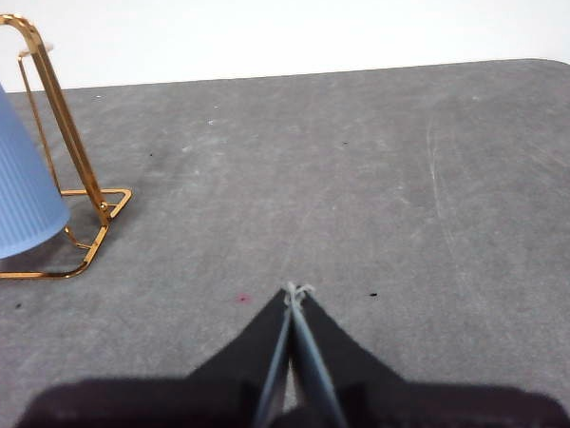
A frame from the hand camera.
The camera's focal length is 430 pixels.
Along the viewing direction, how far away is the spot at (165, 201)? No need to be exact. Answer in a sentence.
The spot at (165, 201) sits about 407 mm away.
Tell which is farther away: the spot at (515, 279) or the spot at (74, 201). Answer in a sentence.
It's the spot at (74, 201).
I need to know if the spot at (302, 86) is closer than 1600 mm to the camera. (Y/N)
Y
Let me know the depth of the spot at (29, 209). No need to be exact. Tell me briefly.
Maybe 286 mm.
